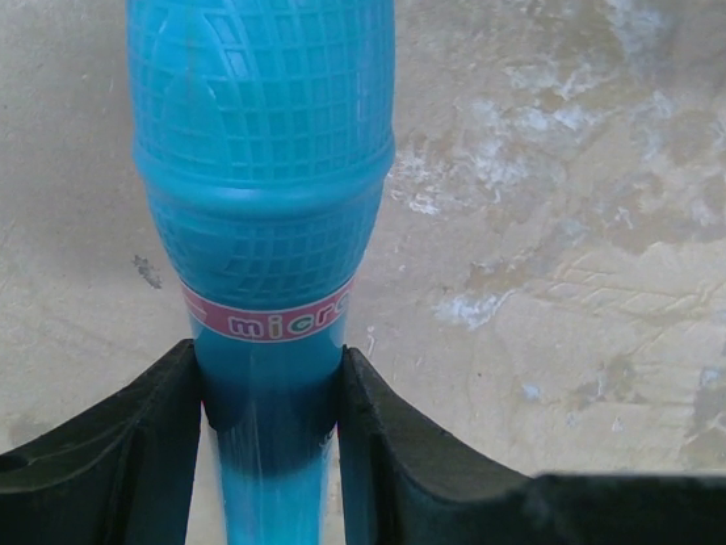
So how far is the spot at pixel (436, 449) from the spot at pixel (331, 177)? [cm] Use a full sentence.
Answer: Taking depth into account, the spot at pixel (436, 449) and the spot at pixel (331, 177) are 4.6 cm apart.
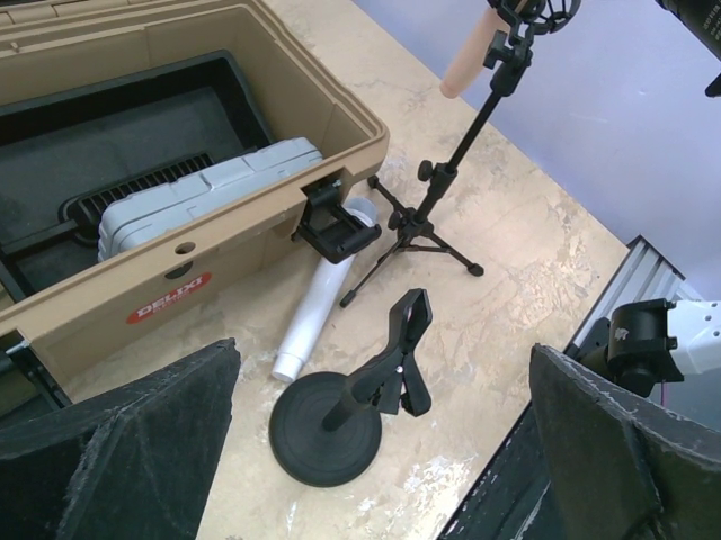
So how far is the spot at pixel (39, 403) from the spot at pixel (254, 365)? [cm] Use a full sentence.
Answer: Taking depth into account, the spot at pixel (39, 403) and the spot at pixel (254, 365) are 20.2 cm apart.
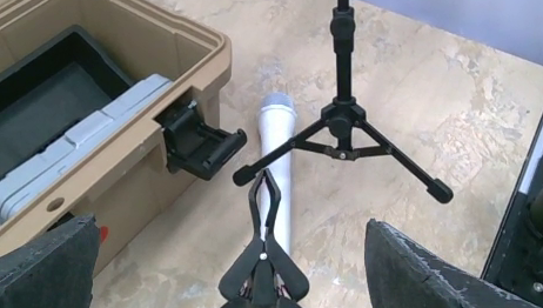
So how far is the spot at pixel (58, 72) from the spot at pixel (200, 114)? [cm] Use a full sentence.
Answer: Taking depth into account, the spot at pixel (58, 72) and the spot at pixel (200, 114) are 22.1 cm apart.
